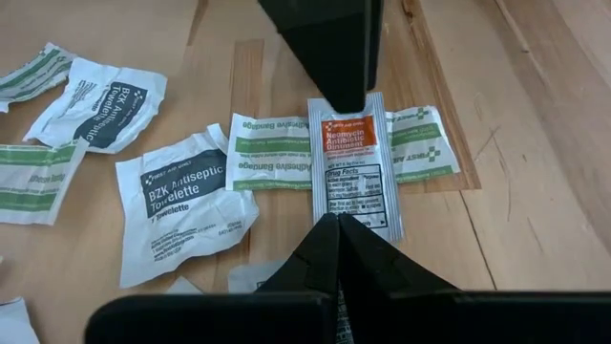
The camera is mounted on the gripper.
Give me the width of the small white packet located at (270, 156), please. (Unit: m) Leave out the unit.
0.032
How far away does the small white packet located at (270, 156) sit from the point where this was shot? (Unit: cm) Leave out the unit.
12.2
